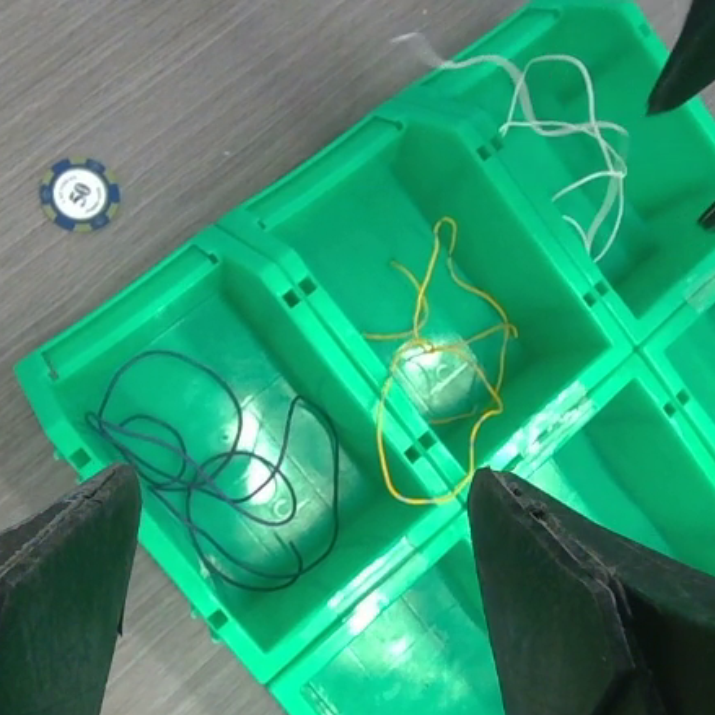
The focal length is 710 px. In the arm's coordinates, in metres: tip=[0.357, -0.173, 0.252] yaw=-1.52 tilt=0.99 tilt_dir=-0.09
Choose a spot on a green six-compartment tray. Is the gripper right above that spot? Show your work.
Green six-compartment tray: pixel (694, 362)
Spot straight below the gripper: (225, 471)
Error right in the image ≈ 0.297 m
Error up in the image ≈ 0.068 m
Image right, in the arm's axes = (cos(yaw), sin(yaw)) = (cos(-1.52), sin(-1.52)) = (0.051, -0.999)
Image up, in the arm's axes = (-sin(yaw), cos(yaw)) = (0.999, 0.051)
Move = error right * image right + error up * image up = 0.297 * (0.051, -0.999) + 0.068 * (0.999, 0.051) = (0.083, -0.293) m
Target = tip + move = (0.357, -0.173) + (0.083, -0.293) = (0.440, -0.466) m
Length of the move = sqrt(0.083^2 + (-0.293)^2) = 0.305 m
Lined up (within 0.02 m)? 0.305 >= 0.02, so no
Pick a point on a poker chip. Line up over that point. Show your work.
Poker chip: pixel (80, 194)
Spot straight below the gripper: (225, 471)
Error right in the image ≈ -0.078 m
Error up in the image ≈ 0.145 m
Image right, in the arm's axes = (cos(yaw), sin(yaw)) = (cos(-1.52), sin(-1.52)) = (0.051, -0.999)
Image up, in the arm's axes = (-sin(yaw), cos(yaw)) = (0.999, 0.051)
Move = error right * image right + error up * image up = -0.078 * (0.051, -0.999) + 0.145 * (0.999, 0.051) = (0.141, 0.085) m
Target = tip + move = (0.357, -0.173) + (0.141, 0.085) = (0.498, -0.088) m
Length of the move = sqrt(0.141^2 + 0.085^2) = 0.165 m
Already lined up (within 0.02 m)? 0.165 >= 0.02, so no
